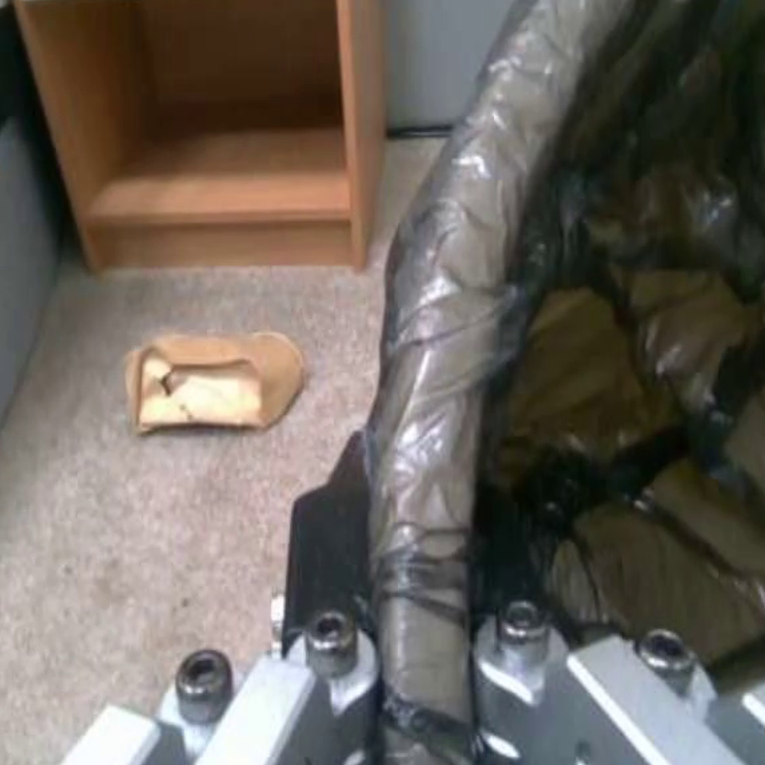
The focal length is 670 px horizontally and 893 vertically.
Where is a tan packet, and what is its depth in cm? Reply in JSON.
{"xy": [214, 382], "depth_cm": 73.7}
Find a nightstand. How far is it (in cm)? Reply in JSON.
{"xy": [228, 194], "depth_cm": 94.4}
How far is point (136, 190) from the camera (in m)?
0.967
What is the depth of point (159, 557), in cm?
65.0
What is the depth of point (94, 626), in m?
0.608
